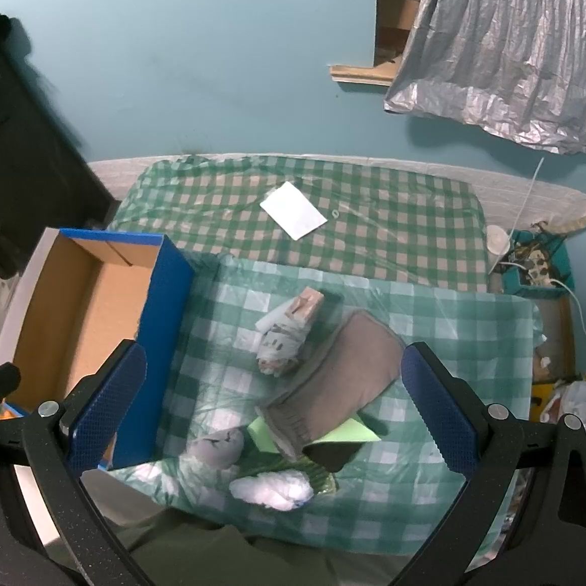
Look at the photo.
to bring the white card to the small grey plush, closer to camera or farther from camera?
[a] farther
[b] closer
b
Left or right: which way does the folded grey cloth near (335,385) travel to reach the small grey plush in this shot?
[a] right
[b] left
b
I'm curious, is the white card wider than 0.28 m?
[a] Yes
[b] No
b
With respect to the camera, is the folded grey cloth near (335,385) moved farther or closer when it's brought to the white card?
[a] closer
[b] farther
b
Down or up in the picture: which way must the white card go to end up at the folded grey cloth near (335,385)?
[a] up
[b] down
b
